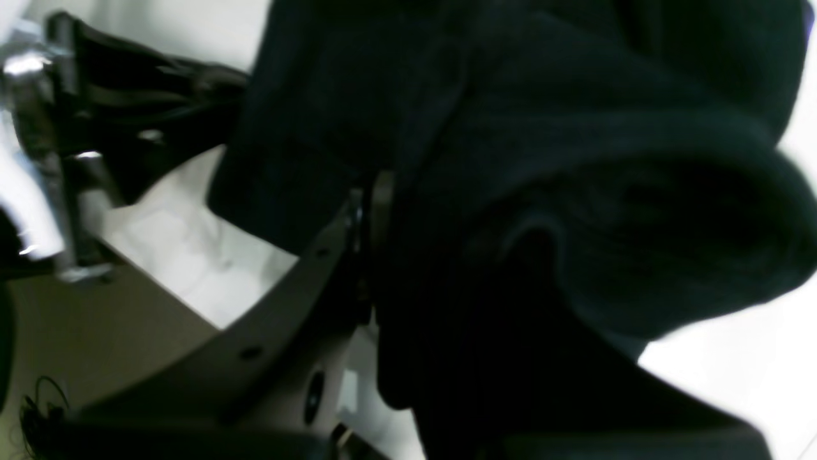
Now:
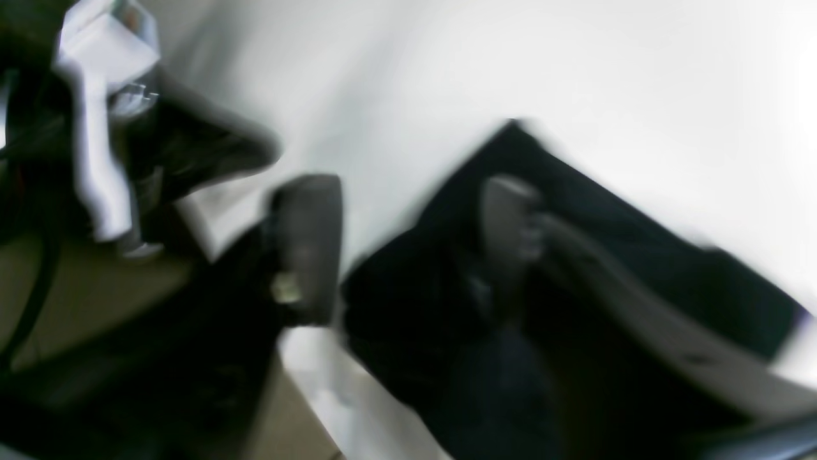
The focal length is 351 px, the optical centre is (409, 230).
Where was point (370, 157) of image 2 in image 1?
[209, 27]
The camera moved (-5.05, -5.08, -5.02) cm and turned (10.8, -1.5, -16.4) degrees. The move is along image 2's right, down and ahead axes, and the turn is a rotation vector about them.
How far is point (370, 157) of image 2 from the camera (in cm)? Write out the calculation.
In image 1: (209, 27)
Lens distortion: small
Without the rotation = (209, 27) rotated by (-10.8, 1.5, 16.4) degrees = (288, 68)
Parallax in y = 68 − 157 = -89 px
Pixels from centre = 68 − 230 = -162 px
Depth = (focal length × move down − pixels from centre × move ahead) ÷ parallax = (351 × (-5.08) − (-162) × (-5.02)) ÷ (-89) = (-1783.08 − 813.24) ÷ (-89) = -2596.32 ÷ (-89) = 29.2 cm
